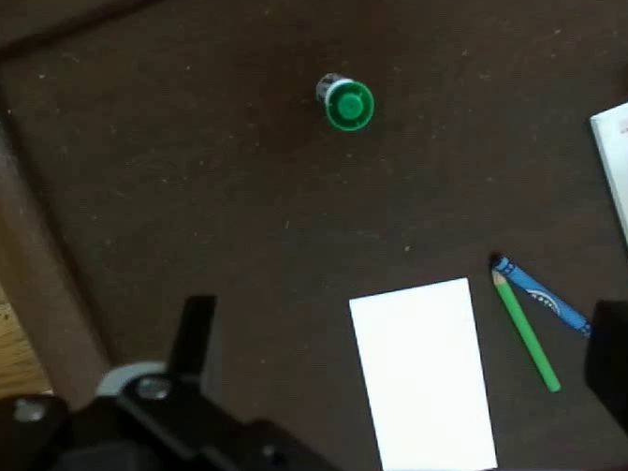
Measured from the camera, the spot at pixel (620, 174) is 387 mm away.
Relative to the camera, the spot at pixel (138, 190) sits at a depth of 388 mm.
The real-world distance between the spot at pixel (63, 21) and the spot at pixel (138, 190) is approximately 99 mm.
Measured in 3D, the distance from the spot at pixel (530, 372) to the spot at pixel (166, 163) is 250 mm.
Taking depth into account, the spot at pixel (263, 178) and the spot at pixel (620, 174) are 196 mm apart.
In this image, the depth of the spot at pixel (166, 163) is roughly 385 mm.
Of the two, the spot at pixel (63, 21) and the spot at pixel (240, 320), the one nearest the camera is the spot at pixel (63, 21).
The spot at pixel (263, 178) appears at a camera distance of 389 mm.
